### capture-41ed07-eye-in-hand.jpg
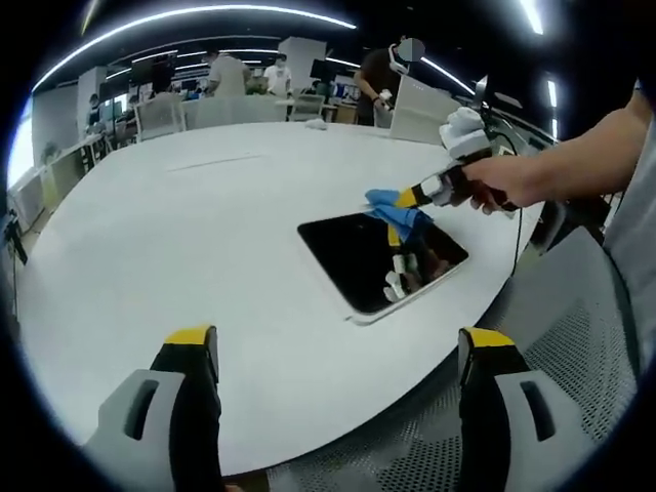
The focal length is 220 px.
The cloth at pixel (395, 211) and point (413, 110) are 107.0 centimetres apart.
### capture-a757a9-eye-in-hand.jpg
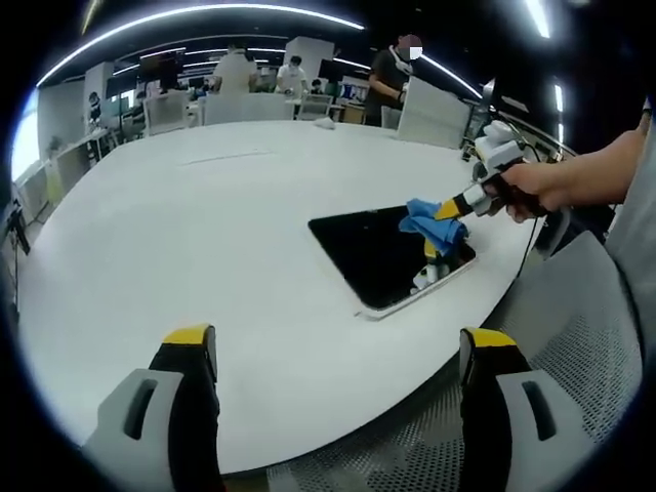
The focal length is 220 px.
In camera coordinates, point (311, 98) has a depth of 250.1 centimetres.
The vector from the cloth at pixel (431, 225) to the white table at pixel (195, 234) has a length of 36.4 centimetres.
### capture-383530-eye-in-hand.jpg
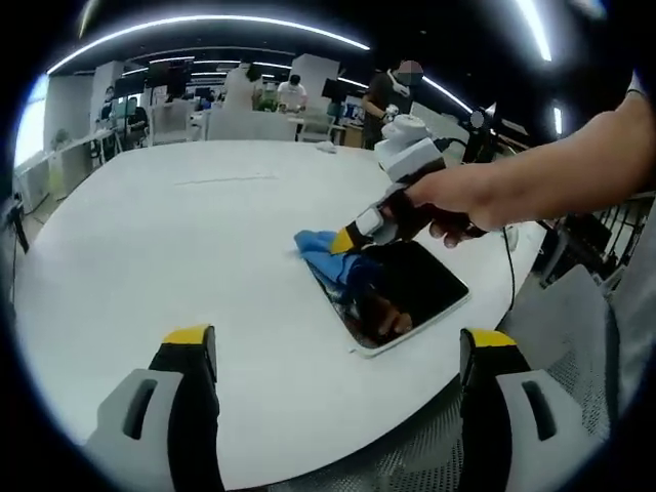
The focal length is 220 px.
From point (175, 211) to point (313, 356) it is 42.0 centimetres.
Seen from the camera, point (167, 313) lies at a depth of 19.0 centimetres.
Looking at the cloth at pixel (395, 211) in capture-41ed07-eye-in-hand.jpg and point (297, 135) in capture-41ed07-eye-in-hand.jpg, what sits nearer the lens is the cloth at pixel (395, 211) in capture-41ed07-eye-in-hand.jpg.
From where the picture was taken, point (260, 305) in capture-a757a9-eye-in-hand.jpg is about 20.9 centimetres away.
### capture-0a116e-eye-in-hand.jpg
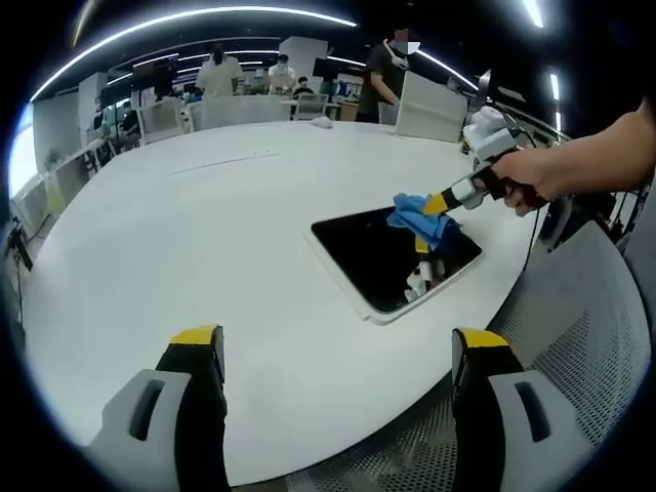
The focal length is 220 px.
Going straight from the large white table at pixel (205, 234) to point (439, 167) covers 81.4 centimetres.
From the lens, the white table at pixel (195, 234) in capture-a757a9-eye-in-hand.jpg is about 27.9 centimetres away.
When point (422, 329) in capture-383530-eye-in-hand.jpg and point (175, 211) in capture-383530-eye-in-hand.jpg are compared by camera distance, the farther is point (175, 211) in capture-383530-eye-in-hand.jpg.
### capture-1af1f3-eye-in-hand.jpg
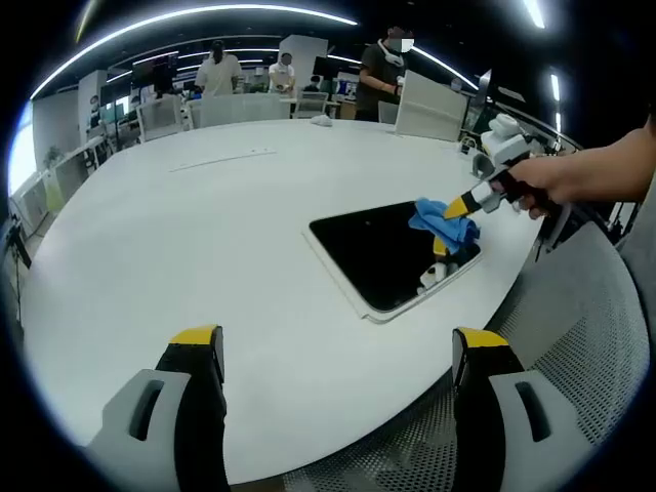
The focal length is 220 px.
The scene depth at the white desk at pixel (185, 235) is 27.3 centimetres.
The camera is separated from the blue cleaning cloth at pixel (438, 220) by 32.6 centimetres.
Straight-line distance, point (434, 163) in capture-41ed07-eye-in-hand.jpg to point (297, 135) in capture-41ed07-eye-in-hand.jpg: 61.4 centimetres.
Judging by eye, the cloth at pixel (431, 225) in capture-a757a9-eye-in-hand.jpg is 32.1 centimetres from the camera.
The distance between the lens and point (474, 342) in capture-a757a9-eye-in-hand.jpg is 8.1 centimetres.
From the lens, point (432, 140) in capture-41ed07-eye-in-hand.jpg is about 127.0 centimetres away.
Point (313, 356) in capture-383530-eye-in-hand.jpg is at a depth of 20.1 centimetres.
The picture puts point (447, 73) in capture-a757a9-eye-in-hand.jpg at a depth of 316.3 centimetres.
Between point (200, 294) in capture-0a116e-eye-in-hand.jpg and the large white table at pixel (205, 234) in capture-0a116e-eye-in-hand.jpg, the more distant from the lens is the large white table at pixel (205, 234) in capture-0a116e-eye-in-hand.jpg.
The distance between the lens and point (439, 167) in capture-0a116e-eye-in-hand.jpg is 74.7 centimetres.
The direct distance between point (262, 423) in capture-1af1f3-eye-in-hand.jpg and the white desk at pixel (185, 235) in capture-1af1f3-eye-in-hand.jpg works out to 27.8 centimetres.
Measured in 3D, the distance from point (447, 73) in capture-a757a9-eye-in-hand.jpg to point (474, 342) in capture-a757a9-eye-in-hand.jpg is 542.7 centimetres.
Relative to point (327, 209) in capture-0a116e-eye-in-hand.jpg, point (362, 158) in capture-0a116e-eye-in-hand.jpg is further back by 27.5 centimetres.
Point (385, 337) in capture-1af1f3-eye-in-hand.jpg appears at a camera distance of 19.2 centimetres.
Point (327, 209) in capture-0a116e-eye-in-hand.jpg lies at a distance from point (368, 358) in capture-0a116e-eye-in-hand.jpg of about 27.1 centimetres.
